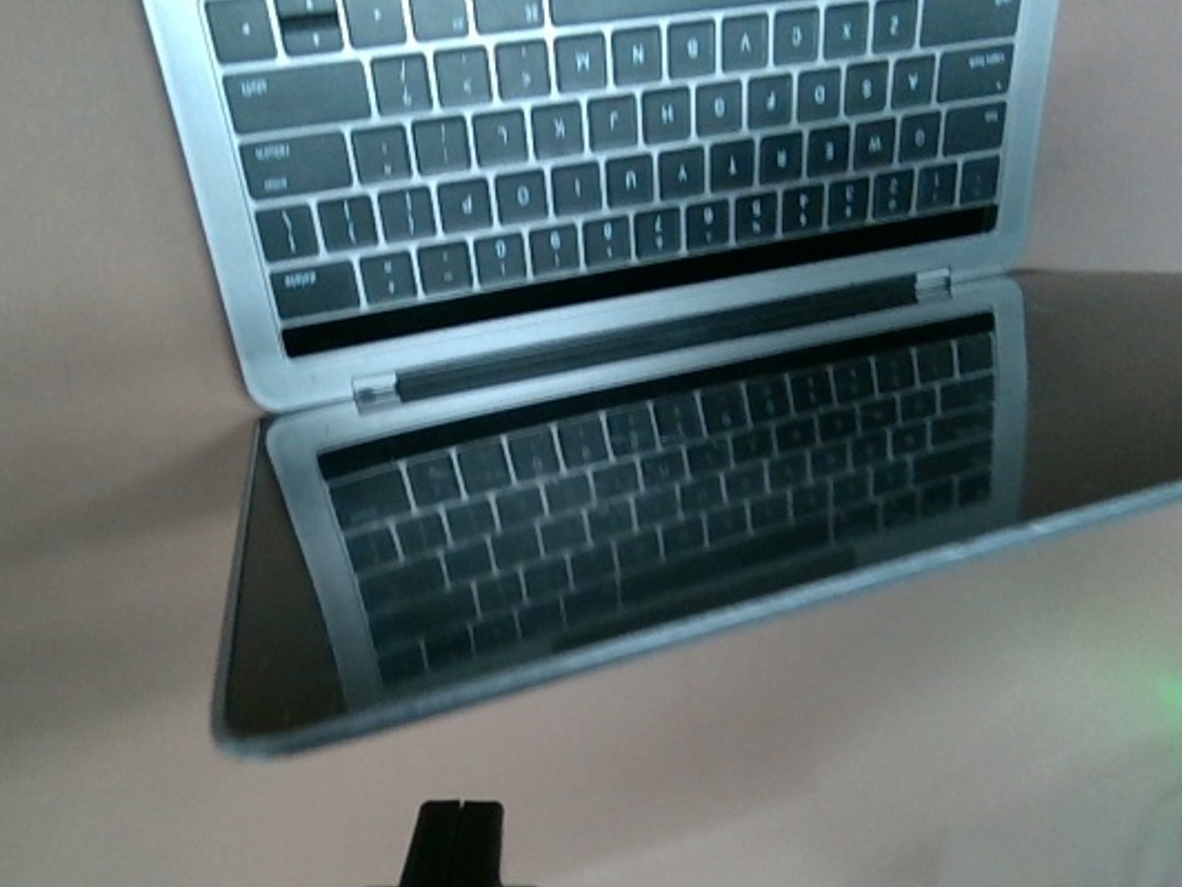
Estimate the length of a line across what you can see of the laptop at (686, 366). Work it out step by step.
Actual size ≈ 23.5 cm
Endpoints: (241, 366), (1023, 366)
Size in pixels = 1023 - 241 = 782 px
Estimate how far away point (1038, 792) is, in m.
0.510
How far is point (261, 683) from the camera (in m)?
0.133
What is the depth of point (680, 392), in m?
0.260
